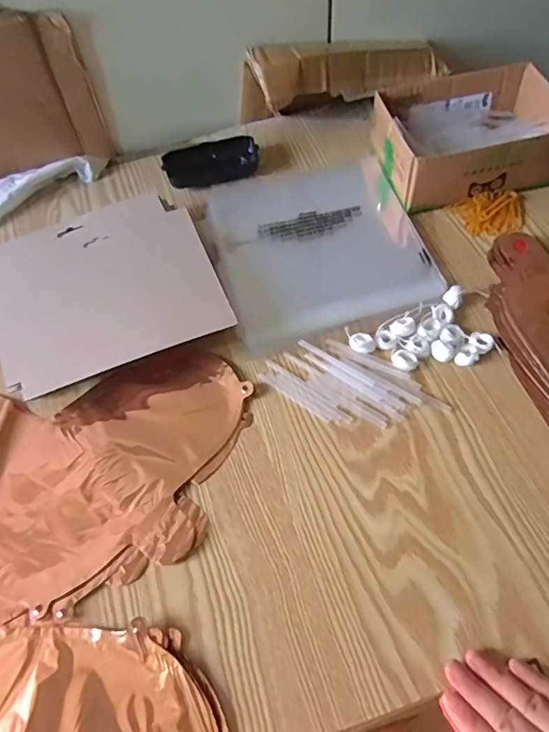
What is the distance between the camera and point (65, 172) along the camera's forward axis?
2.026ft

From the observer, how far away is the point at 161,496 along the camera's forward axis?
41.7 centimetres

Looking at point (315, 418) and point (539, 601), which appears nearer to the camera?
point (539, 601)

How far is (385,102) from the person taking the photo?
57.4 cm

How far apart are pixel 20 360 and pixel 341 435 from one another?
11.57 inches

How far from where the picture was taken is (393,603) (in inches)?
14.66

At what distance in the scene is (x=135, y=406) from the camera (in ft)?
1.513

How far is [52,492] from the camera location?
0.425 m

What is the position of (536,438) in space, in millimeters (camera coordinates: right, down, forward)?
(221, 62, 430)

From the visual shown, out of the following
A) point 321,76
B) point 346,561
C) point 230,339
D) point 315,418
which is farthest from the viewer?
point 321,76

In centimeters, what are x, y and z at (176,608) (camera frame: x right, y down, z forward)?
(-7.3, 18.0, 37.8)

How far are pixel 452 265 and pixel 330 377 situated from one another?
0.615ft

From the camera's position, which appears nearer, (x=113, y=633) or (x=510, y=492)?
(x=113, y=633)

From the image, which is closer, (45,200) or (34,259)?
(34,259)

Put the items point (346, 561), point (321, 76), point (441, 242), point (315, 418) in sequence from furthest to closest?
1. point (321, 76)
2. point (441, 242)
3. point (315, 418)
4. point (346, 561)

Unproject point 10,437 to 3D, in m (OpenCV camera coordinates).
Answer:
(-0.239, 0.065, 0.461)

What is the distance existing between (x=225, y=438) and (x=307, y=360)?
0.107 metres

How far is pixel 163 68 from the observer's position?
682 mm

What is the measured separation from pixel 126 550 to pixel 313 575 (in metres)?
0.147

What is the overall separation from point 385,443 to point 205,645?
20.9cm

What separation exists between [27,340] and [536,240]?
1.687 feet

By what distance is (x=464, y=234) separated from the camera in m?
0.548

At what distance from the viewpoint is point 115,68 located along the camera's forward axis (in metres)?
0.673
